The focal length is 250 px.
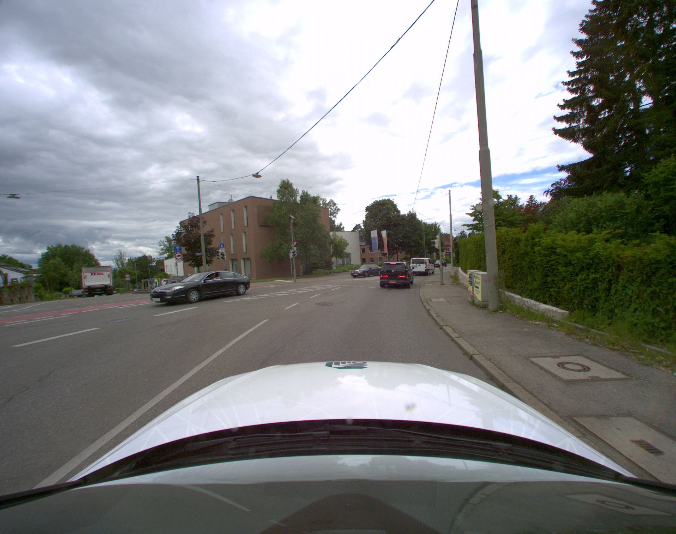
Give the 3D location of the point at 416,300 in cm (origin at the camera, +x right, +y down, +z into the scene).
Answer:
(319, 150, 1101)

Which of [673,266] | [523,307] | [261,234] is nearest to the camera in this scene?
[673,266]

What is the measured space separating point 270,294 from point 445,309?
31.9ft

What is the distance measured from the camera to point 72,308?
40.9 feet

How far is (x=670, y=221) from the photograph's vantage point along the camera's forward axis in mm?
17169

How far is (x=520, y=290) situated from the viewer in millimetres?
7983

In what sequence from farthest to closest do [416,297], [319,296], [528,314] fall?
[319,296] > [416,297] > [528,314]

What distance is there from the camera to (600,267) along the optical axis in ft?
16.8

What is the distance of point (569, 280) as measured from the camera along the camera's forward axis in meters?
5.84

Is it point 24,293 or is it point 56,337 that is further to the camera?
point 24,293

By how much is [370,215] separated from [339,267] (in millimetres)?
14910

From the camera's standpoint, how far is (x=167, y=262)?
230ft

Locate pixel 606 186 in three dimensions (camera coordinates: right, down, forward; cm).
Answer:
(1941, -575, 1859)

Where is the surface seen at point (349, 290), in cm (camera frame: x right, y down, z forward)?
(40, 146, 1529)

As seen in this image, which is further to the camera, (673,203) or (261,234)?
(261,234)

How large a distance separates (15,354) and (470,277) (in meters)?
11.6

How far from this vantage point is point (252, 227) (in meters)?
30.3

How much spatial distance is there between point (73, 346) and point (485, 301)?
10.3 metres

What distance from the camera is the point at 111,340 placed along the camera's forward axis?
18.4ft

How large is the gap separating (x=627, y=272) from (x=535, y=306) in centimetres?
228

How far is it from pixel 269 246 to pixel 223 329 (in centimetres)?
2332

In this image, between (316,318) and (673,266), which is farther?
(316,318)

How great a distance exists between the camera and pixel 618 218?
1373cm
